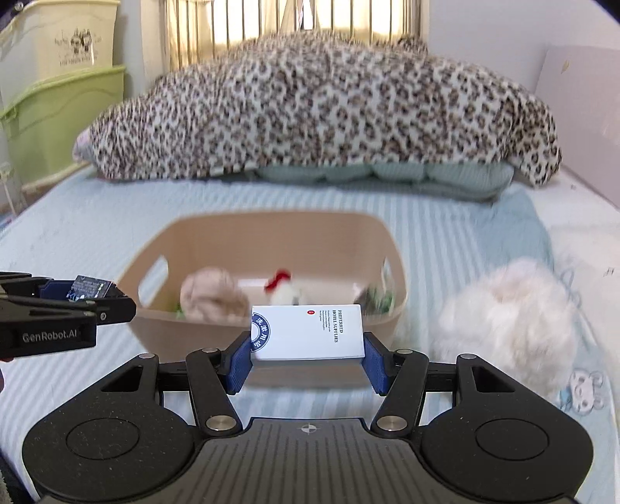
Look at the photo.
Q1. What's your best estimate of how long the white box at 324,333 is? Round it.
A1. 0.05 m.

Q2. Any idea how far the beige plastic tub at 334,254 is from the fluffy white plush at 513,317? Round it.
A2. 0.25 m.

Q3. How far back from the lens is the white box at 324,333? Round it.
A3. 0.13 m.

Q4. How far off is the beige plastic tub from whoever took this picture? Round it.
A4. 0.40 m.

